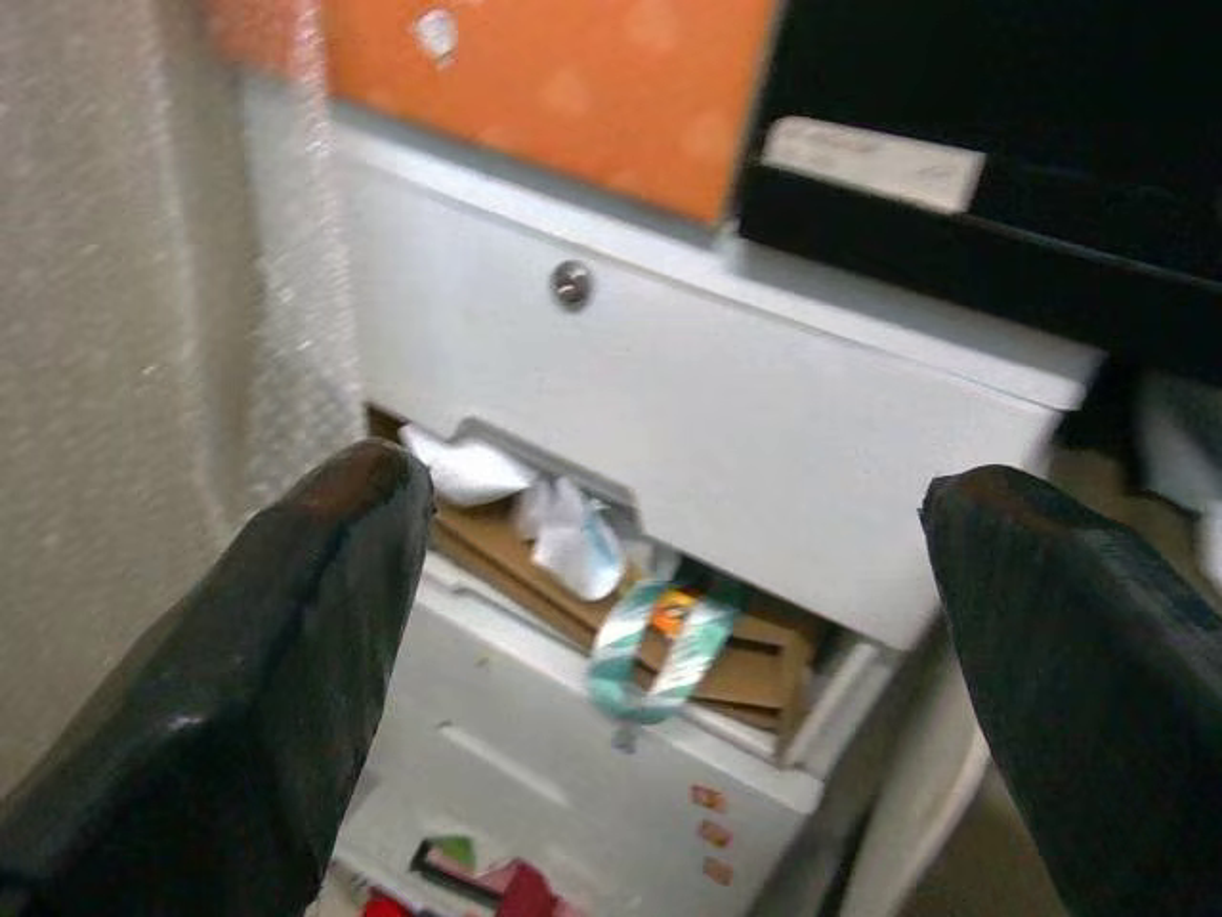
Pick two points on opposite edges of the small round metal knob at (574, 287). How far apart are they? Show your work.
Real size ≈ 2.3 cm
Opposite edges: (556, 268), (589, 302)
Size in pixels = √((589 - 556)² + (302 - 268)²) = 47 px
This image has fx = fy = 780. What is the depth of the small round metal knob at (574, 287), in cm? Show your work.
Distance = focal length × real size / size in pixels = 780 × 2.3 / 47 = 38.2 cm
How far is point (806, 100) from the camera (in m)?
0.276
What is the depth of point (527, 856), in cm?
69.1
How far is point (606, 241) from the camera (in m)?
0.359
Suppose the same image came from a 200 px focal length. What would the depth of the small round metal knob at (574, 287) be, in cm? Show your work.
Distance = focal length × real size / size in pixels = 200 × 2.3 / 47 = 9.8 cm
